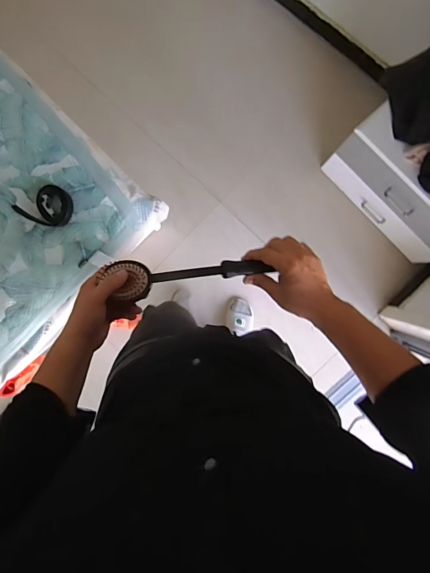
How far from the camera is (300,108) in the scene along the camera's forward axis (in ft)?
5.025

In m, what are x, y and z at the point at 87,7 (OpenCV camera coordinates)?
(-0.642, -1.417, 1.646)

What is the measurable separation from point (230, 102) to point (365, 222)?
2.643ft

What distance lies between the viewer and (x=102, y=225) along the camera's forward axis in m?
1.105

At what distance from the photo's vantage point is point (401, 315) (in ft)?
4.835

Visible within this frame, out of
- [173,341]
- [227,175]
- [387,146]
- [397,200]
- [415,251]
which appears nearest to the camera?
[173,341]

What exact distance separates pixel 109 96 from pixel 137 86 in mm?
144

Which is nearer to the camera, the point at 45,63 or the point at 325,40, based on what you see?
the point at 325,40

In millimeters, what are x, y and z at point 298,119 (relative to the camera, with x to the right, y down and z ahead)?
(350, -720, 1520)

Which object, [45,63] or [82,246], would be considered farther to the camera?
[45,63]

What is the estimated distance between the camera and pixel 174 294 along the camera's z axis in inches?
60.28

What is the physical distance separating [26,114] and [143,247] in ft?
2.226

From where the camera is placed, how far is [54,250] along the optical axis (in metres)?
1.108

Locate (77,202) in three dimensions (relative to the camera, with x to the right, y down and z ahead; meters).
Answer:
(-0.444, -0.273, 1.086)

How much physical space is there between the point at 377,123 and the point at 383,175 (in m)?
0.161

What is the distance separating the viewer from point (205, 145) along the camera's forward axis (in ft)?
5.251

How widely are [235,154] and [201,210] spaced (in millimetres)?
297

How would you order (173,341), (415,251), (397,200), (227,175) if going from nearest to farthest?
(173,341), (397,200), (415,251), (227,175)

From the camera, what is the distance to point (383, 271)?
150.3 centimetres

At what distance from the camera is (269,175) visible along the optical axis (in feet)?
4.967

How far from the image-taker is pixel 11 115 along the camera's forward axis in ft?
3.587

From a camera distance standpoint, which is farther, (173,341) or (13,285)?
(13,285)

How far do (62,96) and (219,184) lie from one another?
2.820 feet
